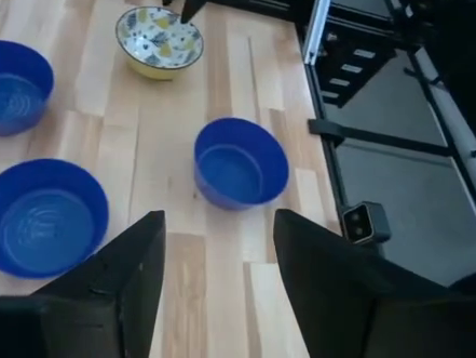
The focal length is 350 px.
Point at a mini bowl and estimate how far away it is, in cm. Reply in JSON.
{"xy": [41, 213], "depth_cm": 36.7}
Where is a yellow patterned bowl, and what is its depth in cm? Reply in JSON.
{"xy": [161, 42], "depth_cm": 51.6}
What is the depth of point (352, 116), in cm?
201.9
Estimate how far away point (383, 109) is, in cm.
213.2
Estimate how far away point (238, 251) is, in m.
0.410
